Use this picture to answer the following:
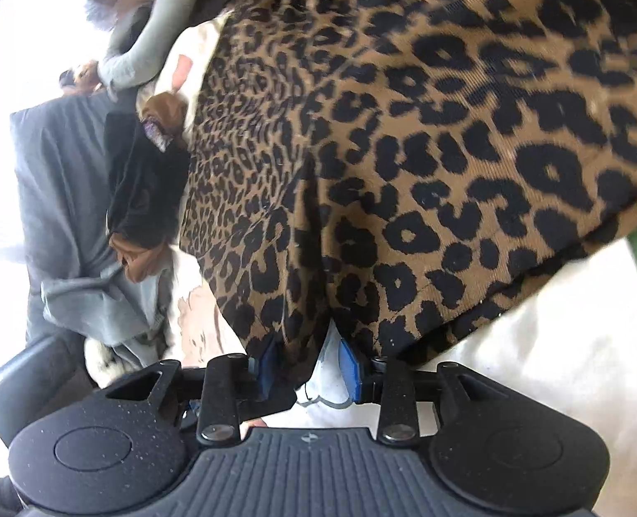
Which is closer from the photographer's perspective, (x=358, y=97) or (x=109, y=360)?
(x=358, y=97)

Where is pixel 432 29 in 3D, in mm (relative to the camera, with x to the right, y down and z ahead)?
(55, -110, 111)

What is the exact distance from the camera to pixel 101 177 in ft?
1.90

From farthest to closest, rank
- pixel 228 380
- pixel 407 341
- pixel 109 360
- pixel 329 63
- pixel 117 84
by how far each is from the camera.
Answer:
pixel 109 360 → pixel 117 84 → pixel 329 63 → pixel 407 341 → pixel 228 380

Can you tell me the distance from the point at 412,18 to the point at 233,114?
22.6 cm

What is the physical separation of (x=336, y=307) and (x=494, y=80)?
13.3 cm

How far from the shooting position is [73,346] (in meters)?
0.58

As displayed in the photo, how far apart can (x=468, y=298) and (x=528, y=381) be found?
1.66 inches

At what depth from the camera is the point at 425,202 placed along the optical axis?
0.420 feet

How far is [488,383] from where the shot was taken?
73mm

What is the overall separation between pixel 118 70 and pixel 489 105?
26.84 inches

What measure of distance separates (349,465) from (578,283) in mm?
95

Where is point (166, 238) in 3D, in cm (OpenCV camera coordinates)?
(-24.7, -3.5, 46.4)

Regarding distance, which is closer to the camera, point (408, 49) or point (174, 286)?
point (408, 49)

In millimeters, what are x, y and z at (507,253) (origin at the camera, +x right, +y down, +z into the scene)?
(70, -2, 100)

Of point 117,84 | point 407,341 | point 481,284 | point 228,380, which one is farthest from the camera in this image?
point 117,84

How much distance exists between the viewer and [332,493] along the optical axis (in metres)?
0.04

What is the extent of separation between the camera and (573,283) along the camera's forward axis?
80 mm

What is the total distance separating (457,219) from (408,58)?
0.276ft

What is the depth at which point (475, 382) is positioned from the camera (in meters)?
0.07

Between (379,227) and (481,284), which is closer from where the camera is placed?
(481,284)

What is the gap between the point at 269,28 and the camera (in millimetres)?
226

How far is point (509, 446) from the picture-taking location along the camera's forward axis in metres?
0.04
